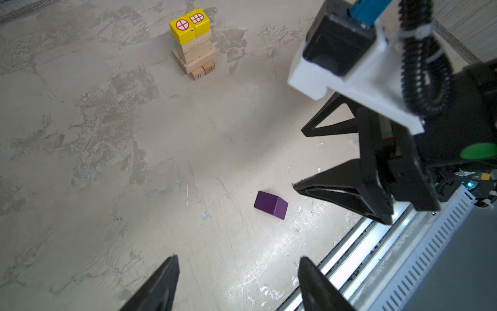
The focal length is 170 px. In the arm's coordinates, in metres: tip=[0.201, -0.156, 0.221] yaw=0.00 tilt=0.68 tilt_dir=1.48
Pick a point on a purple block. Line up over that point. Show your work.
Purple block: at (270, 203)
Where the gripper would land: (228, 208)
Gap right in the image: about 0.070 m
Gap up in the image: about 0.009 m
Image right, in the arm's axes = (cos(yaw), sin(yaw)) = (cos(0.00), sin(0.00)) = (1.000, 0.000)
Image up, in the arm's axes = (-sin(yaw), cos(yaw)) = (0.000, 1.000)
Move = gap right * image right + gap up * image up = 0.070 * (1.000, 0.000) + 0.009 * (0.000, 1.000) = (0.070, 0.009) m
Goal = tip + move = (0.201, -0.156) + (0.070, 0.009) = (0.271, -0.147) m
Length of the move = sqrt(0.070^2 + 0.009^2) = 0.071 m
Lined up to begin with (within 0.02 m)? 0.071 >= 0.02, so no
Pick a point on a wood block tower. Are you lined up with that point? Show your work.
Wood block tower: at (195, 53)
Where the gripper would land: (228, 208)
Gap right in the image: about -0.063 m
Gap up in the image: about 0.262 m
Image right, in the arm's axes = (cos(yaw), sin(yaw)) = (cos(0.00), sin(0.00)) = (1.000, 0.000)
Image up, in the arm's axes = (-sin(yaw), cos(yaw)) = (0.000, 1.000)
Move = gap right * image right + gap up * image up = -0.063 * (1.000, 0.000) + 0.262 * (0.000, 1.000) = (-0.063, 0.262) m
Goal = tip + move = (0.201, -0.156) + (-0.063, 0.262) = (0.138, 0.106) m
Length of the move = sqrt((-0.063)^2 + 0.262^2) = 0.269 m
Lined up (within 0.02 m)? 0.269 >= 0.02, so no
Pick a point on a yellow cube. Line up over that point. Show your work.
Yellow cube: at (182, 25)
Where the gripper would land: (228, 208)
Gap right in the image: about -0.076 m
Gap up in the image: about 0.269 m
Image right, in the arm's axes = (cos(yaw), sin(yaw)) = (cos(0.00), sin(0.00)) = (1.000, 0.000)
Image up, in the arm's axes = (-sin(yaw), cos(yaw)) = (0.000, 1.000)
Move = gap right * image right + gap up * image up = -0.076 * (1.000, 0.000) + 0.269 * (0.000, 1.000) = (-0.076, 0.269) m
Goal = tip + move = (0.201, -0.156) + (-0.076, 0.269) = (0.125, 0.113) m
Length of the move = sqrt((-0.076)^2 + 0.269^2) = 0.280 m
Lined up to begin with (within 0.02 m)? 0.280 >= 0.02, so no
